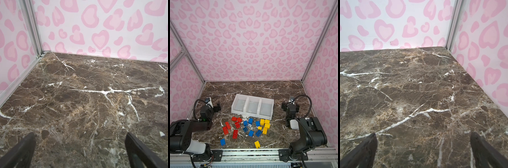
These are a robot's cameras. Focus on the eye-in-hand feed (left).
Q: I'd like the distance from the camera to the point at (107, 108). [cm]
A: 23.7 centimeters
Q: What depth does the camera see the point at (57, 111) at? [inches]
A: 8.8 inches
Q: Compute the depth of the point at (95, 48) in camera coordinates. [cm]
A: 44.2 centimeters
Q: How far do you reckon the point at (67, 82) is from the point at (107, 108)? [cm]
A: 14.2 centimeters
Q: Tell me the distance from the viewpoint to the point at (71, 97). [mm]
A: 255 millimeters
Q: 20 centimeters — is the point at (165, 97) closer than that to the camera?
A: nope
